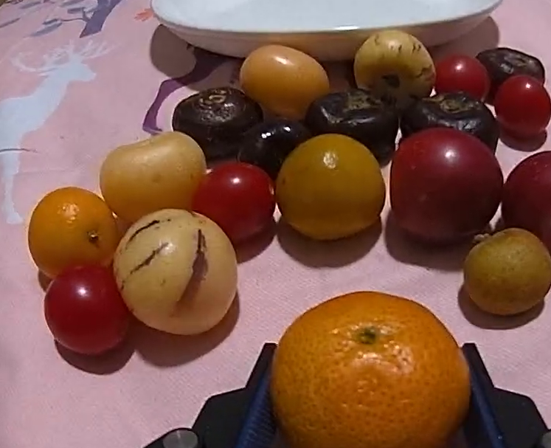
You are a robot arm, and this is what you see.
deeper of the point at <157, 322> and the big orange located at <370, 385> ... point at <157, 322>
nearer to lens (the point at <445, 116> / the little brown fruit located at <507, 271>) ... little brown fruit located at <507, 271>
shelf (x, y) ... Not in the image
Euclidean the point at <521, 133>–the small red tomato located at <86, 308> (cm) ... 19.6
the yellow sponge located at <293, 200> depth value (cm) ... Yellow sponge not visible
the point at <313, 324> range from camera (cm) ... 9.8
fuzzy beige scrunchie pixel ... Not in the image
